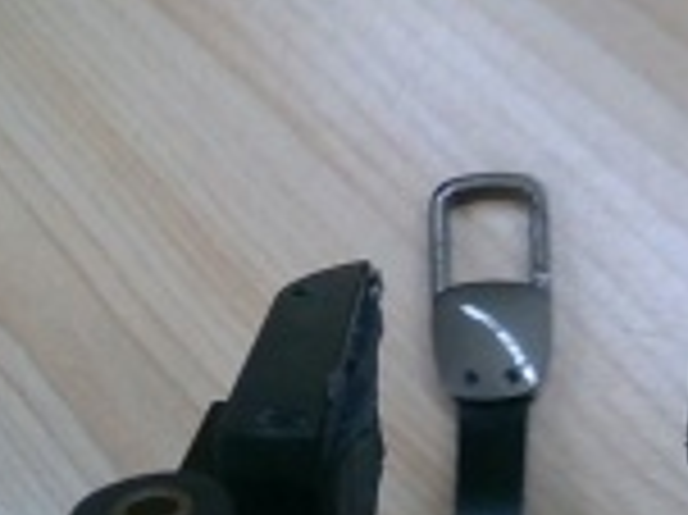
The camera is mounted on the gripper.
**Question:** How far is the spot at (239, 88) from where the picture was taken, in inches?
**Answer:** 7.9 in

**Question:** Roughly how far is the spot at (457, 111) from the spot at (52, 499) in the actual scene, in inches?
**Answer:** 4.1 in

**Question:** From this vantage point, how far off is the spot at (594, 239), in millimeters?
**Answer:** 176 mm

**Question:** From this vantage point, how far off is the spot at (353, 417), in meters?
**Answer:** 0.085 m

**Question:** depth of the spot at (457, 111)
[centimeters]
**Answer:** 19.0 cm

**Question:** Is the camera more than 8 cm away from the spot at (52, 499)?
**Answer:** yes

